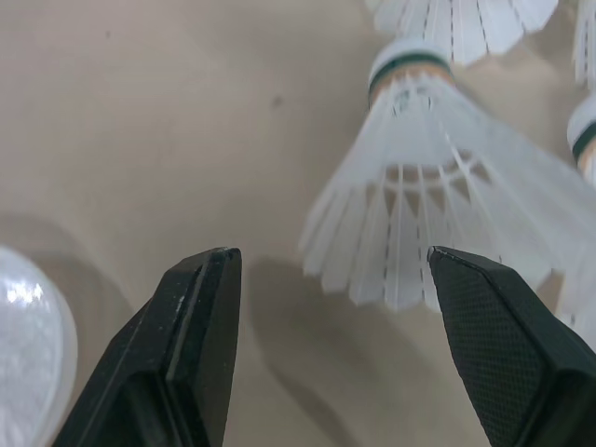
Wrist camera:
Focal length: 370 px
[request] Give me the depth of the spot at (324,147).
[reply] Around 11.2 centimetres
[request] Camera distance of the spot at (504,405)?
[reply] Around 6.6 centimetres
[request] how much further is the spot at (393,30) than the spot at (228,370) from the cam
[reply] Around 4.8 centimetres
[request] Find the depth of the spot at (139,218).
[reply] Around 10.0 centimetres
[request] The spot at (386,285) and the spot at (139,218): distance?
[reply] Around 7.1 centimetres
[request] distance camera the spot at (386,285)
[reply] Around 10.1 centimetres
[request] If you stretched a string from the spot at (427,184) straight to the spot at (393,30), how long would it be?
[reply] Around 5.9 centimetres
